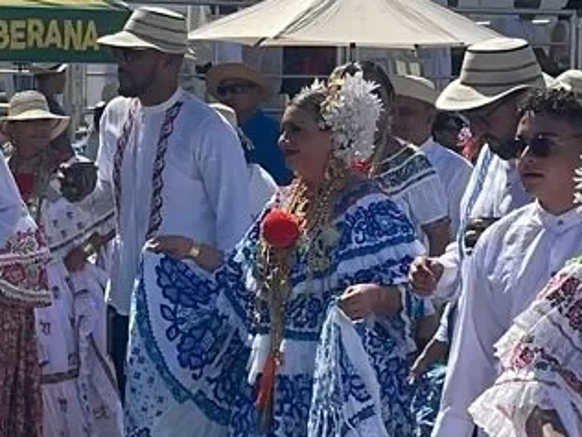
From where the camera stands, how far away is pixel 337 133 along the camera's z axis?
623cm

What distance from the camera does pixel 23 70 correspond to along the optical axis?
1299 cm

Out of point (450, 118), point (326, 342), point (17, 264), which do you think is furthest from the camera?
point (450, 118)

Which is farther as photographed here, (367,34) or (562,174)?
(367,34)

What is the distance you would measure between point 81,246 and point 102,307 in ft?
1.38

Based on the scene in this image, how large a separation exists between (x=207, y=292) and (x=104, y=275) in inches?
106

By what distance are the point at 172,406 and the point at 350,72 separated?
1.27 m

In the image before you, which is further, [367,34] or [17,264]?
[367,34]

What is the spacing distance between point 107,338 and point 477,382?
4.43 m

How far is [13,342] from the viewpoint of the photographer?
840 cm

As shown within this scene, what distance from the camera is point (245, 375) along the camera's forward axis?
6.76m

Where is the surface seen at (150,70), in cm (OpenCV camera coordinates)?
(-50, -52, 736)

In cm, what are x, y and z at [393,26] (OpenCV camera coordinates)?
(51, -96, 1049)

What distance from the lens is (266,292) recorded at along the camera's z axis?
6383 millimetres

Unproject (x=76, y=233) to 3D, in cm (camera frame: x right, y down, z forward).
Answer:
(-95, 6, 915)

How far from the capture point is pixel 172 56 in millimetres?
7392

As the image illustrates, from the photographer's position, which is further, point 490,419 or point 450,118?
point 450,118

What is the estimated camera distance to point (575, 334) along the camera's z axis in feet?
15.0

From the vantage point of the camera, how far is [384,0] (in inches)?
424

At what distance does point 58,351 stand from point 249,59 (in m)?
5.27

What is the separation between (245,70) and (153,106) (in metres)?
1.32

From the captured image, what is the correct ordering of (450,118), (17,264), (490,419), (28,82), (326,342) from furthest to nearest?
(28,82)
(450,118)
(17,264)
(326,342)
(490,419)

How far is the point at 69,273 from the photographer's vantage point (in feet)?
30.3
